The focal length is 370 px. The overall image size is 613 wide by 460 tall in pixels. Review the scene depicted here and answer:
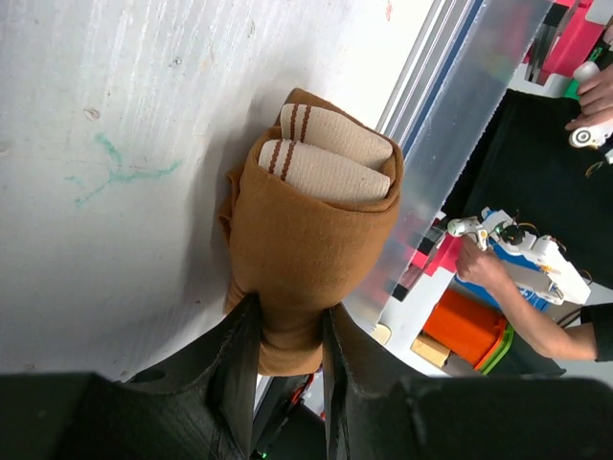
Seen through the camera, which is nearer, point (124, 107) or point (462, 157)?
point (124, 107)

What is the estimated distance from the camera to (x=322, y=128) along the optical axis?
106 millimetres

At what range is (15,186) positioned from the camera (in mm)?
63

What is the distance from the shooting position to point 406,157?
27.0 centimetres

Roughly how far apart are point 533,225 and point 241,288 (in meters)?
0.818

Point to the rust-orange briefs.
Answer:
(306,241)

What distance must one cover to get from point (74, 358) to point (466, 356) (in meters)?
2.080

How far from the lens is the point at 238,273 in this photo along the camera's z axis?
0.123m

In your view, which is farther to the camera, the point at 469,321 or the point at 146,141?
the point at 469,321

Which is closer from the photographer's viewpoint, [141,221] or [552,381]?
[552,381]

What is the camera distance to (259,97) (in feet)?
0.349

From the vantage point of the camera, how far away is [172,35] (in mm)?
73

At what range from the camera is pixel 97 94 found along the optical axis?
67 millimetres

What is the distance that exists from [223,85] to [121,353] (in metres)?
0.084

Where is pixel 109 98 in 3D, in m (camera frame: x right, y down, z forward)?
(-0.038, -0.025, 0.069)

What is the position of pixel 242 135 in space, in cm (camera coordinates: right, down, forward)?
(-2.0, -2.8, 10.9)

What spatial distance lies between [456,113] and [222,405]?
1.155ft

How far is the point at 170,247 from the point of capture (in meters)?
0.107
